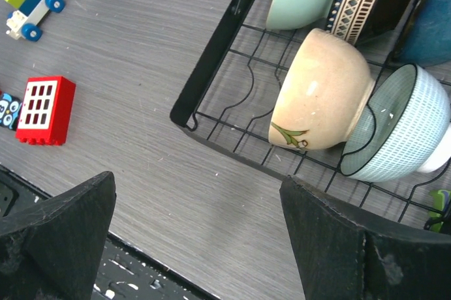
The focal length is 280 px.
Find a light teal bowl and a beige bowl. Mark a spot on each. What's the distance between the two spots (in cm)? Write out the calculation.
Light teal bowl: at (404, 119), depth ≈ 20.4 cm
Beige bowl: at (327, 84), depth ≈ 22.0 cm
Difference across the image ≈ 5.7 cm
Depth difference = 22.0 − 20.4 = 1.6 cm
Total distance = √(difference across the image² + depth difference²) = √(5.7² + 1.6²) = 5.9 cm
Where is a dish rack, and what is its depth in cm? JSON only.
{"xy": [224, 104], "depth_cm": 36.7}
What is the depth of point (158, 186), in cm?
36.8
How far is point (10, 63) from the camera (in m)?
0.491
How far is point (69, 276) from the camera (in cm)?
9.8
